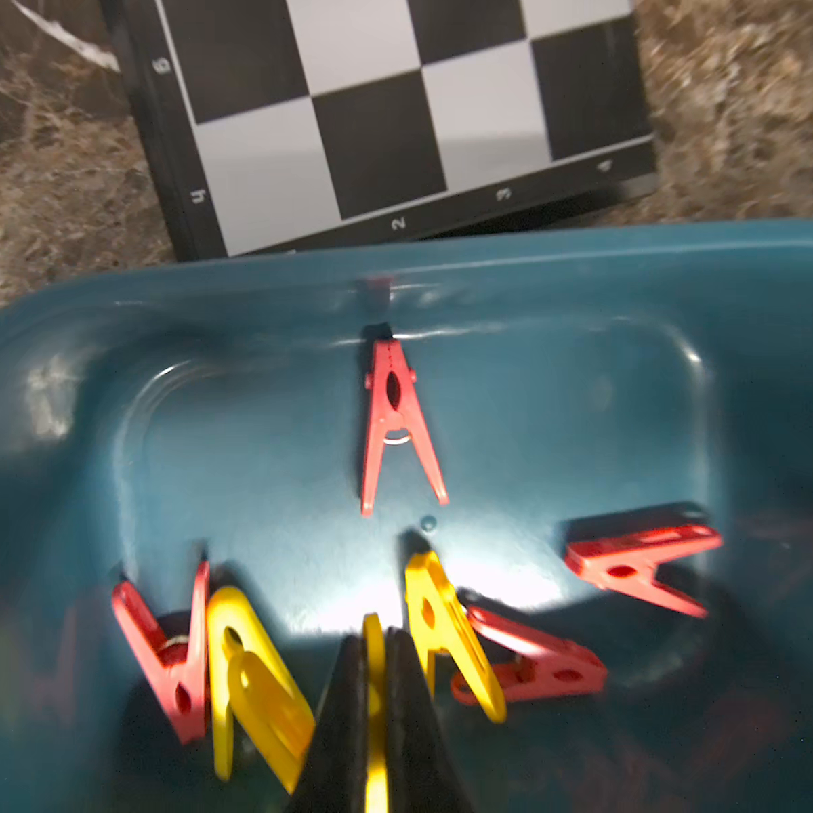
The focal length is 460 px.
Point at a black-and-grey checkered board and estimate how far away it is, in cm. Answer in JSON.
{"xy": [396, 106], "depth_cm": 12.7}
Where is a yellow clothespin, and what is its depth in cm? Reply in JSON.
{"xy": [375, 645], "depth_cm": 9.1}
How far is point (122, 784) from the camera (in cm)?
14.1
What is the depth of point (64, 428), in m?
0.132
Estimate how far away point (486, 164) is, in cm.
13.1
